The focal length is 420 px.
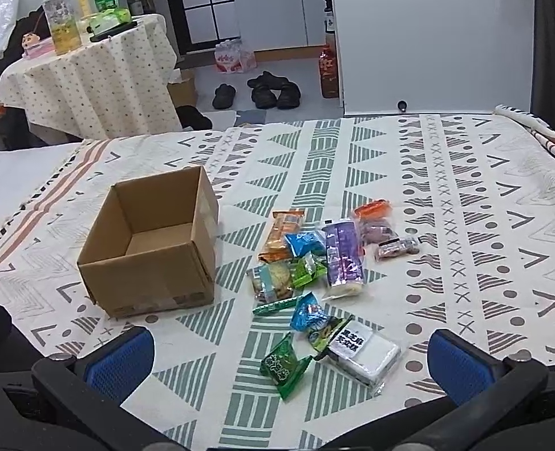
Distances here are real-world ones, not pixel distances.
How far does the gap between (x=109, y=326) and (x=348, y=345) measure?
1.017 feet

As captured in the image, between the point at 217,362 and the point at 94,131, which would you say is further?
the point at 94,131

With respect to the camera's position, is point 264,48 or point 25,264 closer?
point 25,264

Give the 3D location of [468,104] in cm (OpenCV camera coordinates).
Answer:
(83.8, -53.8, 169.7)

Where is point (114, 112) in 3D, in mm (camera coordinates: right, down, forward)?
(-480, -331, 1163)

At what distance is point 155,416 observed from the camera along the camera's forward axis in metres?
0.410

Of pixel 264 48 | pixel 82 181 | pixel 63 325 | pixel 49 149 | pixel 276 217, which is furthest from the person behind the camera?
pixel 264 48

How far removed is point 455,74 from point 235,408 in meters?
1.682

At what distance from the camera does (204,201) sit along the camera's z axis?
571mm

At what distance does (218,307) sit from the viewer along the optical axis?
51.4 cm

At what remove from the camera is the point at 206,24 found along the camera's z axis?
3.314m

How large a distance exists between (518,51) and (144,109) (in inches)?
58.98

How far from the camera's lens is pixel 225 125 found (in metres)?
2.078

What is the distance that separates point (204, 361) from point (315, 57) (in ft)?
8.891

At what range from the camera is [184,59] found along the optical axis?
3.394m

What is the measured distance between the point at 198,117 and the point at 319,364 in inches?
68.36

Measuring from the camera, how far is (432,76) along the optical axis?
1.662m

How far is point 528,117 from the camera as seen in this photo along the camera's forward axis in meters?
0.744

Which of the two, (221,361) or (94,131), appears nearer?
(221,361)

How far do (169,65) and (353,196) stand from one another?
2.967ft

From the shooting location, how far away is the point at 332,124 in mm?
893

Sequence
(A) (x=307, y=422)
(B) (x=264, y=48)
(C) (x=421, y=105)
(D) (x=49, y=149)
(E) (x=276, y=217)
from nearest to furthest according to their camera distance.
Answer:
(A) (x=307, y=422) → (E) (x=276, y=217) → (D) (x=49, y=149) → (C) (x=421, y=105) → (B) (x=264, y=48)

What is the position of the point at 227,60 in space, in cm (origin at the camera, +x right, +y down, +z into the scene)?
(-34.1, -111.7, 273.5)
